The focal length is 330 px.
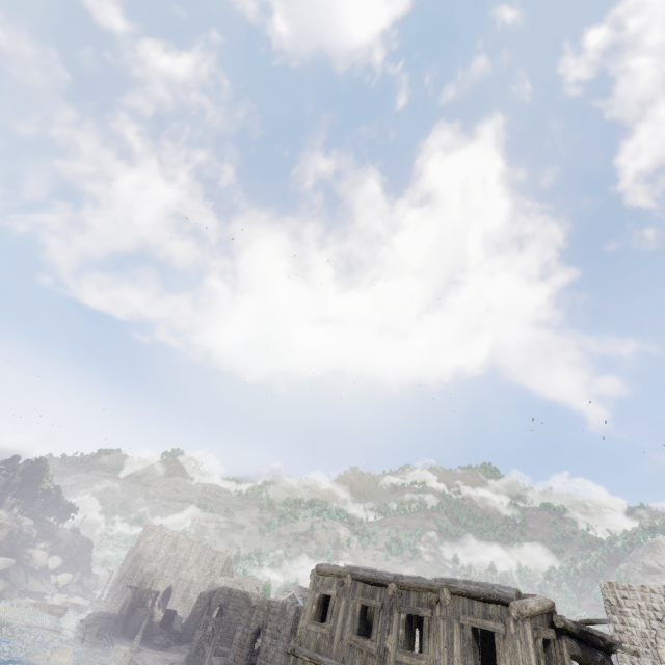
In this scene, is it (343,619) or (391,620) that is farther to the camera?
(343,619)

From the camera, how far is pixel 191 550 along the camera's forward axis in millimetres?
64062

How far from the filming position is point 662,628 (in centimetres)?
1792

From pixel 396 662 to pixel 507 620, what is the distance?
13.3ft

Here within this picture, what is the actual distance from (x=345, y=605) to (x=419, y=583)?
141 inches

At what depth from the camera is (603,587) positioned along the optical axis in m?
20.4

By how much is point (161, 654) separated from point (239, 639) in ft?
37.5

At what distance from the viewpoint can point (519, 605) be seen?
9453mm

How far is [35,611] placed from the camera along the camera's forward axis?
45.2 meters

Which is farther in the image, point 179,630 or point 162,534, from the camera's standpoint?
point 162,534

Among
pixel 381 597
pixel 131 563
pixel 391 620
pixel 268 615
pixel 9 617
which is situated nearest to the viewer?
pixel 391 620

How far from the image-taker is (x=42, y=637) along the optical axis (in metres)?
39.3

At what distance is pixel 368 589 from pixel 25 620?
196 feet

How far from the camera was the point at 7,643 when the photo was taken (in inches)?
1336

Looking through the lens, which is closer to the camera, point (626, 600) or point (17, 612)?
point (626, 600)

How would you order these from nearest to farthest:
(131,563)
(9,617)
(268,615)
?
(268,615) < (9,617) < (131,563)

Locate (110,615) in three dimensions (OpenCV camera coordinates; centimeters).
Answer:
(-2919, 3726, 4375)

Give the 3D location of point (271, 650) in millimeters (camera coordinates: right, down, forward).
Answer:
(-4970, 26041, 27188)

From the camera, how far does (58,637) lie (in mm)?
41062

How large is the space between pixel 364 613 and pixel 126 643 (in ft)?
141

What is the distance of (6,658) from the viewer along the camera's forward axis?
30.1 metres

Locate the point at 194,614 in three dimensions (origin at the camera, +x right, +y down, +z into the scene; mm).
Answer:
(-18568, 38047, 44844)

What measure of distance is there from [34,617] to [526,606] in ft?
216
